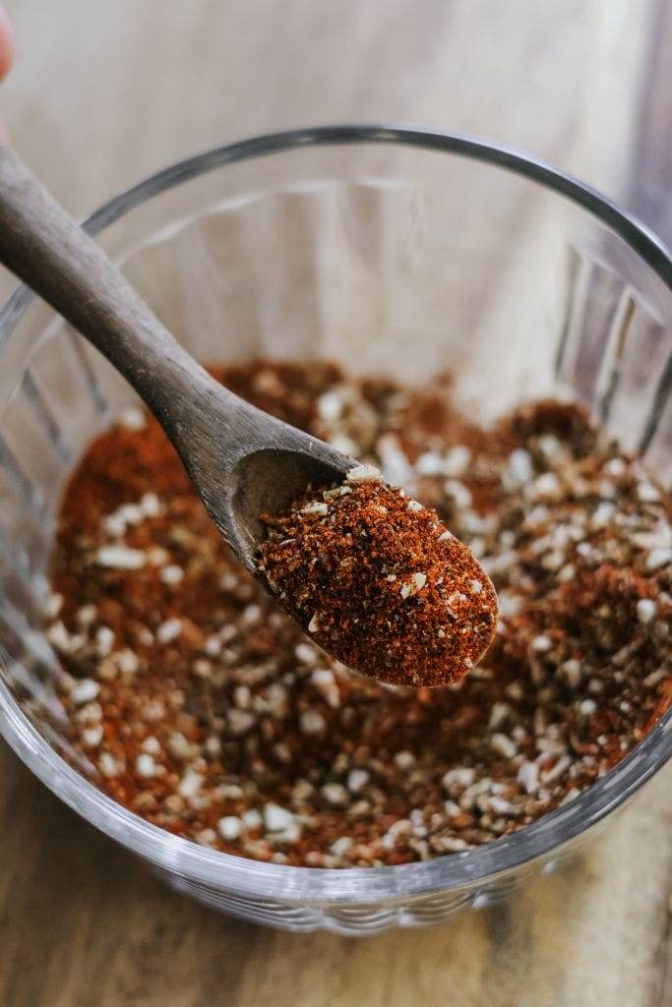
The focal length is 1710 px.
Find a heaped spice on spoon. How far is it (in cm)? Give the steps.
Position in the image: (381, 582)
Edges: (262, 515), (479, 657)
Span in pixels = sqrt((479 - 262)^2 + (657 - 515)^2) = 259 px
Real span ≈ 3.8 cm
Distance = focal length * real span / span in pixels = 1710 * 3.8 / 259 = 25.1 cm
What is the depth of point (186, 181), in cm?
29.8
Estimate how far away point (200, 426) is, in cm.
25.6
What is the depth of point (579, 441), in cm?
30.4
